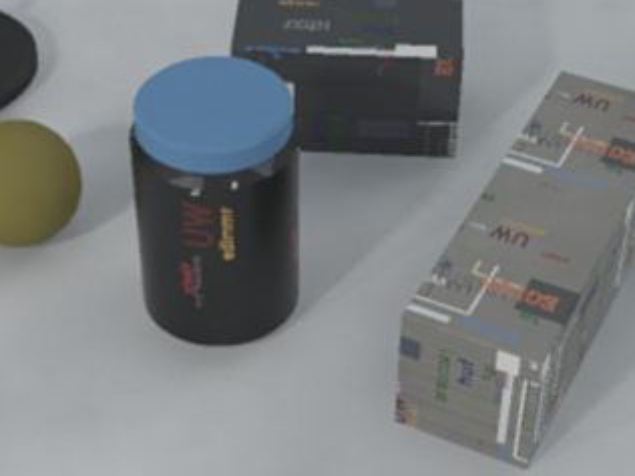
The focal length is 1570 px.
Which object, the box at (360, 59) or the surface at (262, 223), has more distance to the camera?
The box at (360, 59)
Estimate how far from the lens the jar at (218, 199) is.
0.704 meters
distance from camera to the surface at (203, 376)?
0.761 meters
